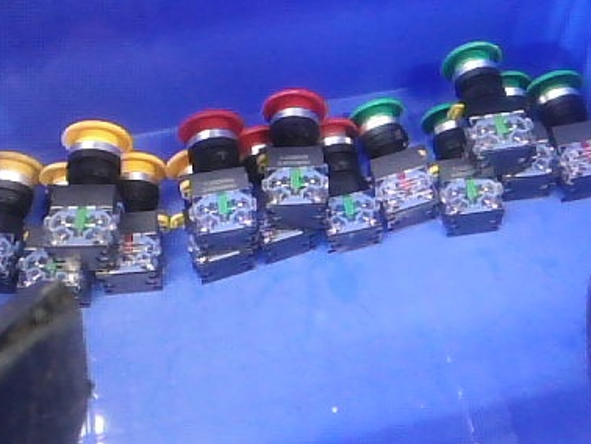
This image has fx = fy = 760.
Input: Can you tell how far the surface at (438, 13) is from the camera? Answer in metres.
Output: 0.452 m
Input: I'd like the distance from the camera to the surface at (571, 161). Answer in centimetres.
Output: 44.4 cm
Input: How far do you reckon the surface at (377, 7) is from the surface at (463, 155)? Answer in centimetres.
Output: 10.2 cm
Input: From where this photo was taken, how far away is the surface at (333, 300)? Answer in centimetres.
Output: 44.2 cm
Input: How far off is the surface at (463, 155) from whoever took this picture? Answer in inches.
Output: 17.8 in
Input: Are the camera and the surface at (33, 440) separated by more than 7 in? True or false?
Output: false
